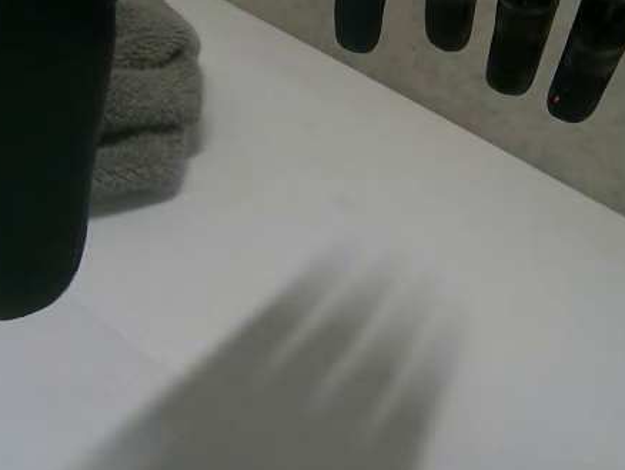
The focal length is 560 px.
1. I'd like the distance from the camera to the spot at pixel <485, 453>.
About 30.6cm.
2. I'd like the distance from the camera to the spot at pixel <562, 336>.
About 40.6cm.
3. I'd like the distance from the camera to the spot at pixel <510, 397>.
About 34.4cm.
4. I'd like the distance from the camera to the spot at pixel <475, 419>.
About 32.3cm.
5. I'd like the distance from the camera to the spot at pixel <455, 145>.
About 61.4cm.
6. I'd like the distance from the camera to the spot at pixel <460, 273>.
About 42.4cm.
